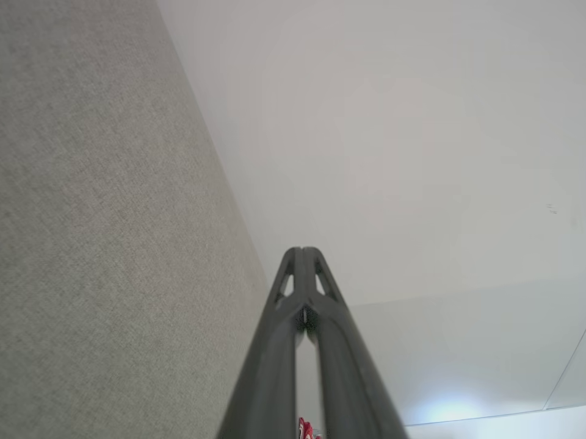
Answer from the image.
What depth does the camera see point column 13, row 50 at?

15.4 centimetres

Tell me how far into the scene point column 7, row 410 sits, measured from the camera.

13.4 centimetres

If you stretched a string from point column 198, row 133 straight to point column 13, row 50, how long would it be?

21.4 centimetres

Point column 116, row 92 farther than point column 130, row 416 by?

3.2 centimetres

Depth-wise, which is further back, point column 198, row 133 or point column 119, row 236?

Point column 198, row 133

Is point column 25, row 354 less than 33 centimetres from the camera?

Yes

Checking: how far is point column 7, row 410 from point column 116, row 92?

21.0 centimetres

